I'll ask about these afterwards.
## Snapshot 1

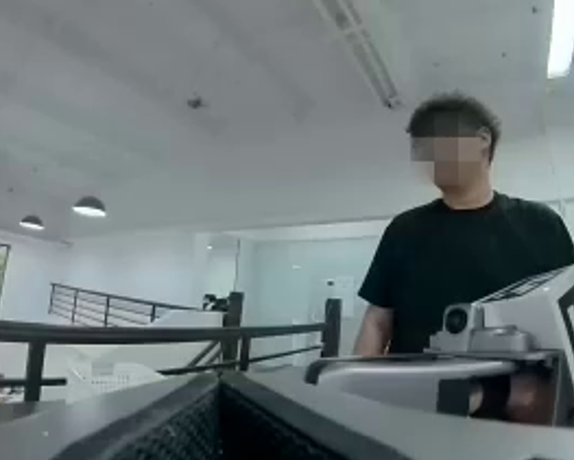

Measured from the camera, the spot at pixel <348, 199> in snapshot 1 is 3.71 meters away.
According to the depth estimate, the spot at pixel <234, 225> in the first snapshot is 4.34 meters from the camera.
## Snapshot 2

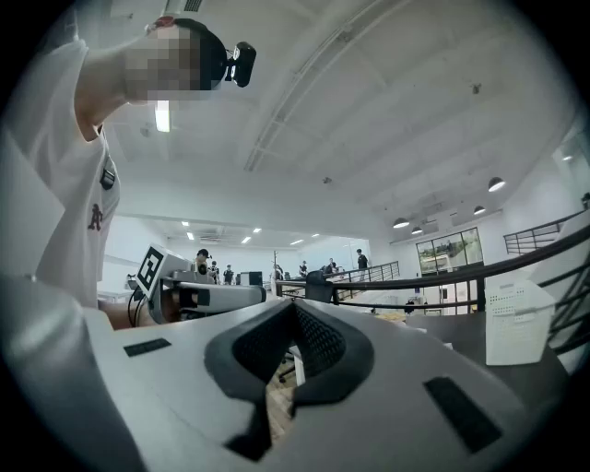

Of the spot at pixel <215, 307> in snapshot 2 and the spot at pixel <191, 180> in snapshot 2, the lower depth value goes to the spot at pixel <215, 307> in snapshot 2.
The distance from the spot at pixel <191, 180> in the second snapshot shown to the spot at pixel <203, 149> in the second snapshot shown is 0.67 meters.
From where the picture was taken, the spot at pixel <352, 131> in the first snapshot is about 3.79 meters away.
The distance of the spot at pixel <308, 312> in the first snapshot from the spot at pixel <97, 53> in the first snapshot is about 4.70 meters.
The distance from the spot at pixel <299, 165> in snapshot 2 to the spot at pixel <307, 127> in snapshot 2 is 1.01 meters.
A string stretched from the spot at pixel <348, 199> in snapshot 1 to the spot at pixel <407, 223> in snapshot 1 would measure 2.75 meters.
